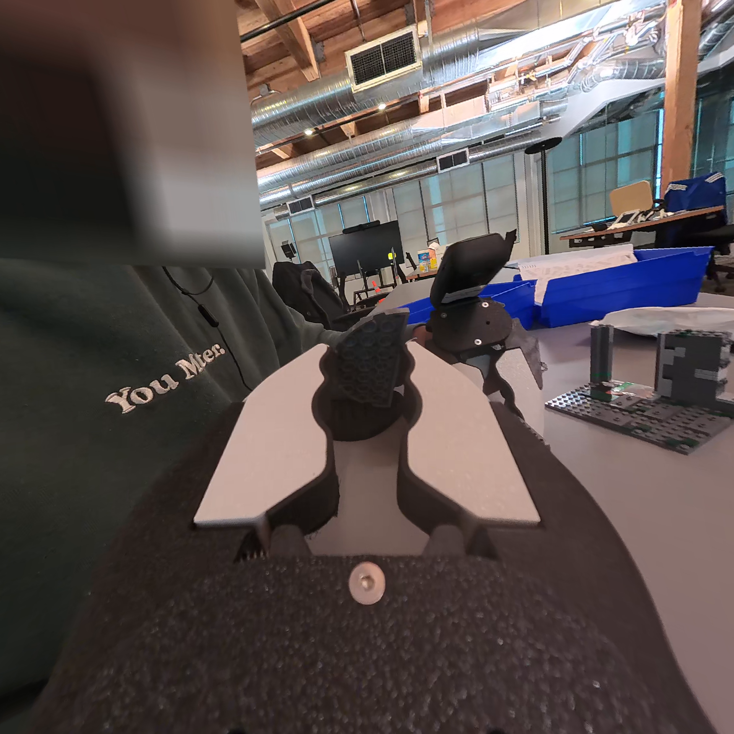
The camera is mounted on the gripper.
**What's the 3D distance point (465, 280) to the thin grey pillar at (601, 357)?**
Roughly 256 millimeters.

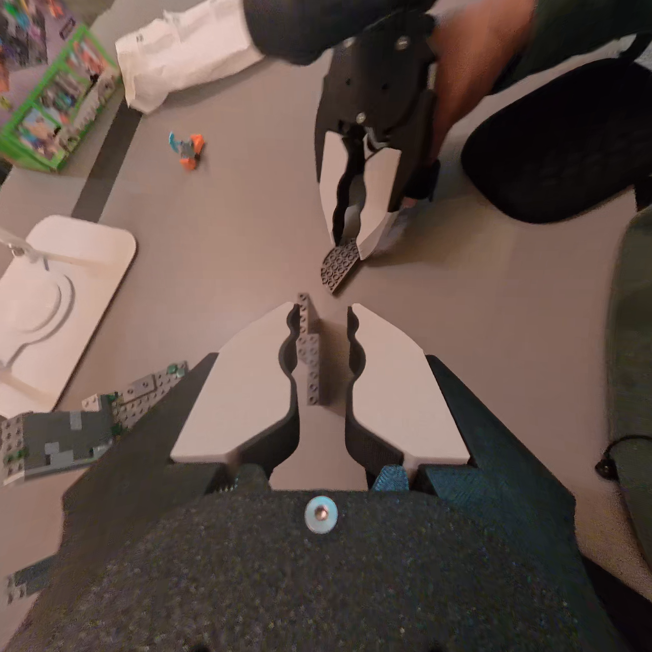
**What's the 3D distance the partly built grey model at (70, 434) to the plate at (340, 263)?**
Roughly 268 millimeters.

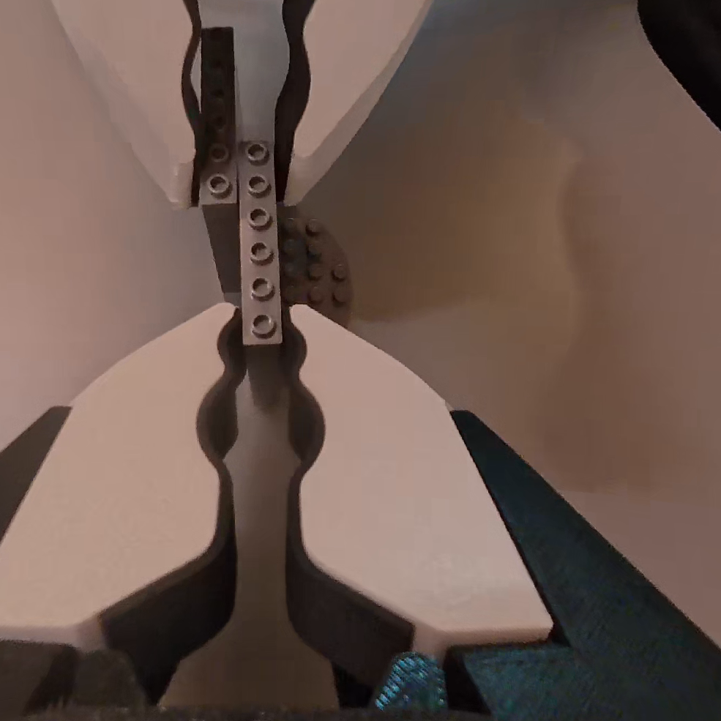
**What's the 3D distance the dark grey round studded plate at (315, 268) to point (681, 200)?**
Roughly 143 millimeters.

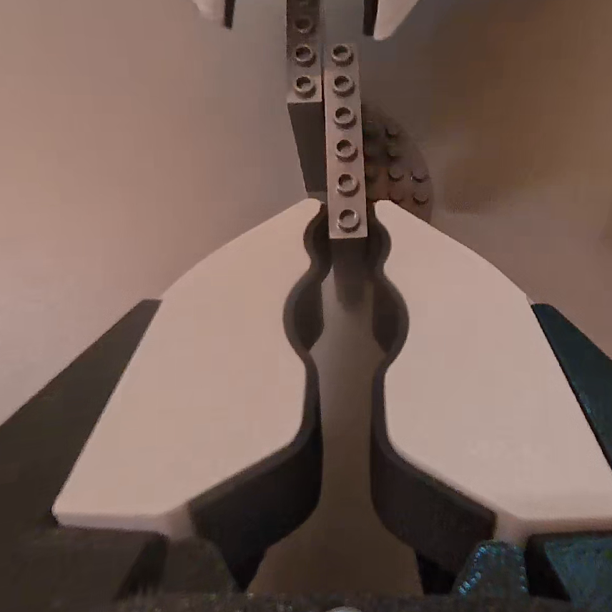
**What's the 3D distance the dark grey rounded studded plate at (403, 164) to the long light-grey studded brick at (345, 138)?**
Roughly 72 millimeters.

